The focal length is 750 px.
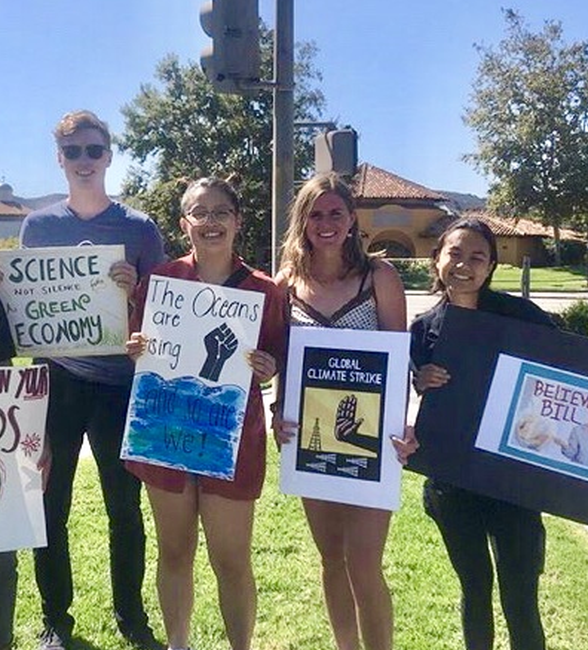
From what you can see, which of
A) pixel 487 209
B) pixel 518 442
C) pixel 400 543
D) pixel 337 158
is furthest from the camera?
pixel 487 209

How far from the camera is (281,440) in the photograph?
116 inches

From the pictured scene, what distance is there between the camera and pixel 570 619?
13.2 ft

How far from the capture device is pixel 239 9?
16.8 ft

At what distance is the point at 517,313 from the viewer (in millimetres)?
2844

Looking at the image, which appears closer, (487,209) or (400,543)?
(400,543)

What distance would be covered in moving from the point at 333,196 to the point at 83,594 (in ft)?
8.91

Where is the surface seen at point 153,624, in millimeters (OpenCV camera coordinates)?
(-725, 1537, 3908)

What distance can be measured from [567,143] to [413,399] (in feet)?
105

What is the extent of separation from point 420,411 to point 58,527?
5.88 feet

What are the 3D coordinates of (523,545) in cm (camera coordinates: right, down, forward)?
(82, 79, 281)

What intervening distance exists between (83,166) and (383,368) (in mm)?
1570

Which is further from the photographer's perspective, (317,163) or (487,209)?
(487,209)

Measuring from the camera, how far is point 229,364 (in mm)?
2883

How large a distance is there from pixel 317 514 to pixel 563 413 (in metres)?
1.01

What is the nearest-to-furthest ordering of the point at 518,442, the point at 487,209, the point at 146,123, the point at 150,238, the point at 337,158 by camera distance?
the point at 518,442, the point at 150,238, the point at 337,158, the point at 146,123, the point at 487,209

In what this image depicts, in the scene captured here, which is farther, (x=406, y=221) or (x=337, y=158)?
(x=406, y=221)

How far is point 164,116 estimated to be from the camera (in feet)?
119

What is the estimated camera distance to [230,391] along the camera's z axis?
288cm

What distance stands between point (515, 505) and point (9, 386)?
1.97m

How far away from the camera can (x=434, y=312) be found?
9.62ft

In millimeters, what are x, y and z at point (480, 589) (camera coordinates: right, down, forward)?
(714, 1018, 2993)

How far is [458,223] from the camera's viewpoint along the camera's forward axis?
2869 mm
